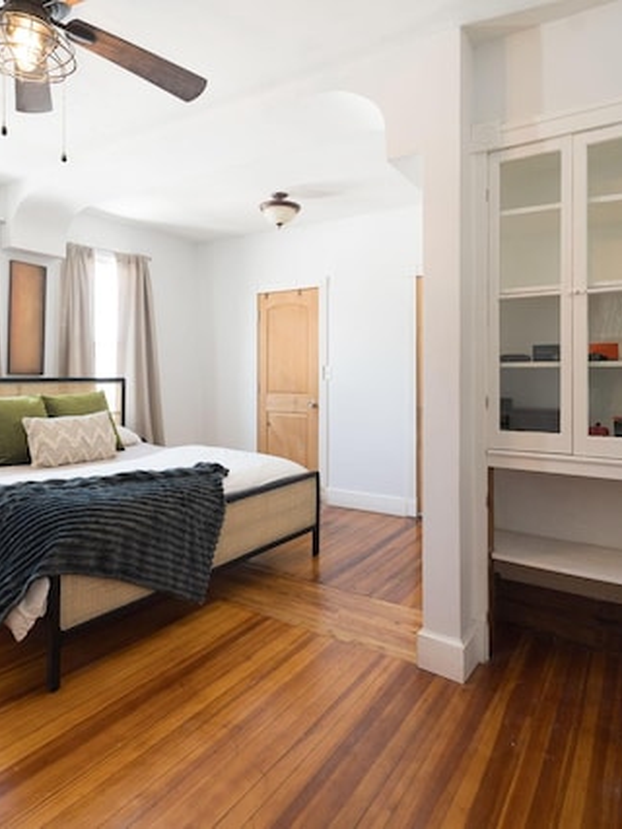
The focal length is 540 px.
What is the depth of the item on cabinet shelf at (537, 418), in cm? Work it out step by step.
Edges: (508, 419), (560, 420)
Physical span ≈ 21.2 cm
Span in the image = sqrt((560 - 508)^2 + (420 - 419)^2) = 52 px
Distance from the camera = focal length * physical span / span in the image = 540 * 21.2 / 52 = 220.2 cm
